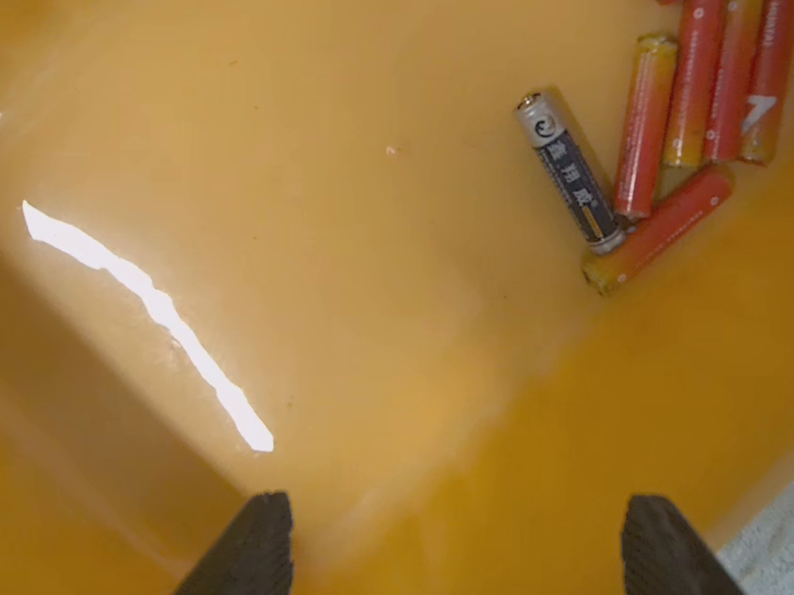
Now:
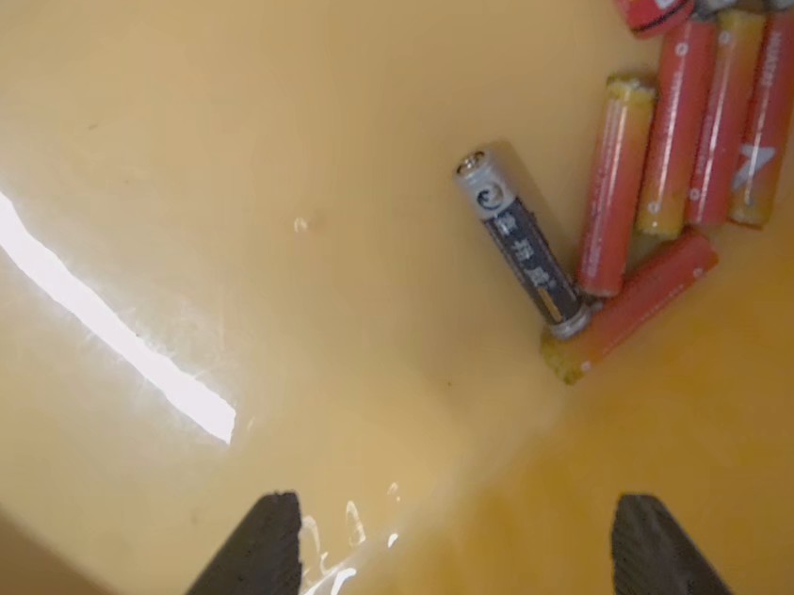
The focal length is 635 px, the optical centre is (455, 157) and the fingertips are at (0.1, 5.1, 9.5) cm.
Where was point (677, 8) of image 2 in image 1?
out of view
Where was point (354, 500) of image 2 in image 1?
[417, 394]
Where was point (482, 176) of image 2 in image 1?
[539, 109]
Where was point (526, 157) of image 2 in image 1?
[571, 102]
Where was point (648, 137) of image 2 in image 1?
[672, 84]
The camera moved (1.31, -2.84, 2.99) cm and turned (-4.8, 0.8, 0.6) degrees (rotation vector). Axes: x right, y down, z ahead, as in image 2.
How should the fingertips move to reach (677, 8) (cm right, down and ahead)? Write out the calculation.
In image 1: out of view, so can't triangulate
Depth ≈ 12.4 cm
Right of the camera ≈ 4.3 cm
Down from the camera ≈ -2.7 cm
From the fingertips = (right, down, depth) - fingertips = (4.3, -2.7, 12.4) - (0.1, 5.1, 9.5) = (4.2, -7.8, 2.9) cm
Would the fingertips close on that exact spot? no
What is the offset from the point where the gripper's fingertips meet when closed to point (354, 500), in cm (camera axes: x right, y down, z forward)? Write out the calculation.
In image 1: (417, 394)
Lens distortion: small
Corrected for the turn = (417, 394) rotated by (4.8, -0.8, -0.6) degrees = (411, 336)
Disparity in y = 336 - 500 = -164 px
Pixels from centre = 336 - 157 = 179 px
Depth = (focal length · move down - pixels from centre · move ahead) / disparity = (635 · (-2.84) - 179 · 2.99) / (-164) = (-1803.4 - 535.21) / (-164) = -2338.61 / (-164) = 14.3 cm
Right of the camera ≈ -2.3 cm
Down from the camera ≈ 7.2 cm
From the fingertips = (right, down, depth) - fingertips = (-2.3, 7.2, 14.3) - (0.1, 5.1, 9.5) = (-2.4, 2.1, 4.8) cm
Would the fingertips close on that exact spot? no
